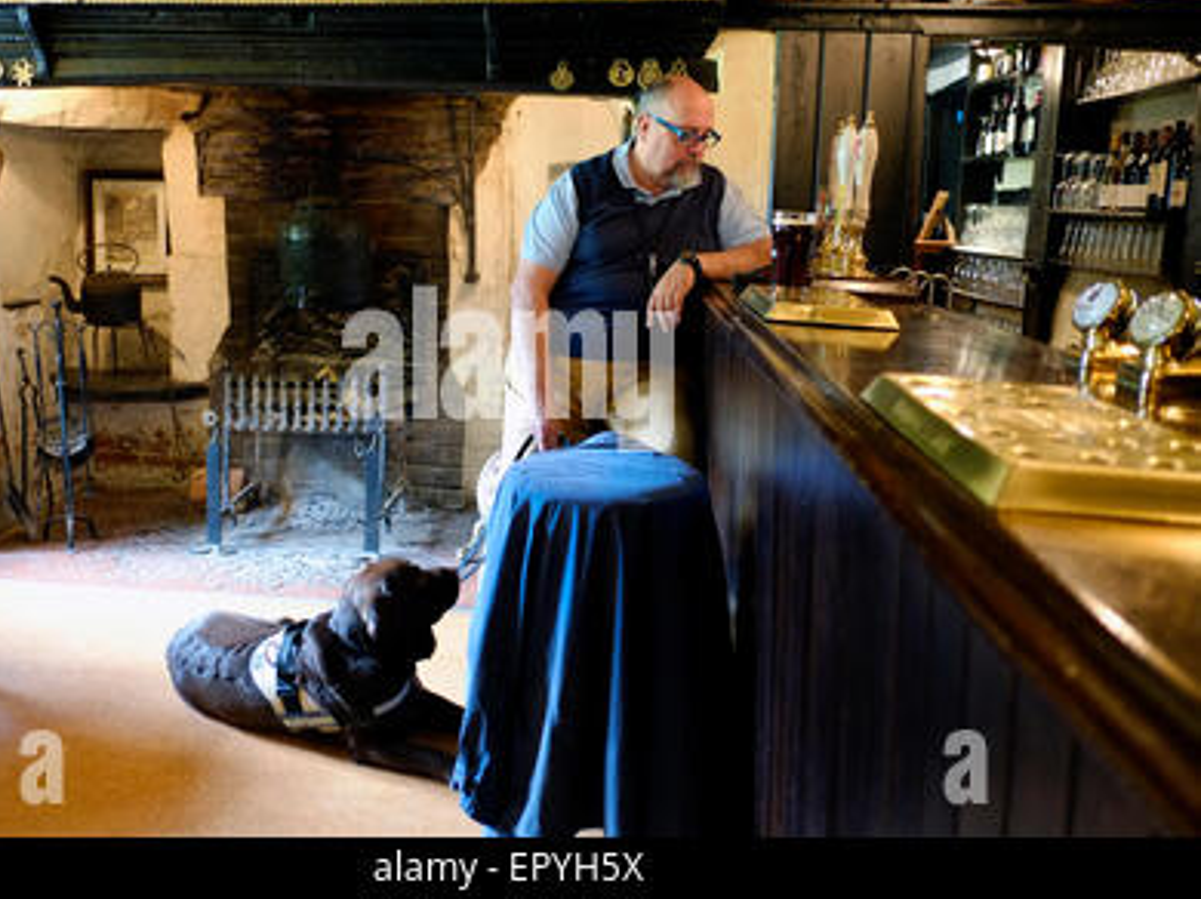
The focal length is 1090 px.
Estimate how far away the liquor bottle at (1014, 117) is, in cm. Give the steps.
Endpoints: (1014, 89), (1012, 154)
Real span ≈ 36.0 cm
Apparent span = √((1014 - 1012)² + (154 - 89)²) = 65 px
Distance from the camera = focal length · real span / apparent span = 1090 · 36.0 / 65 = 603.7 cm
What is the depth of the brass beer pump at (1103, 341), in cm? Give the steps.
Endpoints: (1104, 280), (1103, 382)
Real span ≈ 13.5 cm
Apparent span = √((1104 - 1103)² + (382 - 280)²) = 102 px
Distance from the camera = focal length · real span / apparent span = 1090 · 13.5 / 102 = 144.3 cm
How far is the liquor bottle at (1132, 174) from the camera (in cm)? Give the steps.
Endpoints: (1135, 131), (1130, 208)
Real span ≈ 35.1 cm
Apparent span = √((1135 - 1130)² + (208 - 131)²) = 77 px
Distance from the camera = focal length · real span / apparent span = 1090 · 35.1 / 77 = 496.9 cm
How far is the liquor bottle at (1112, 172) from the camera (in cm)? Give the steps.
Endpoints: (1118, 136), (1111, 209)
Real span ≈ 34.4 cm
Apparent span = √((1118 - 1111)² + (209 - 136)²) = 73 px
Distance from the camera = focal length · real span / apparent span = 1090 · 34.4 / 73 = 513.6 cm
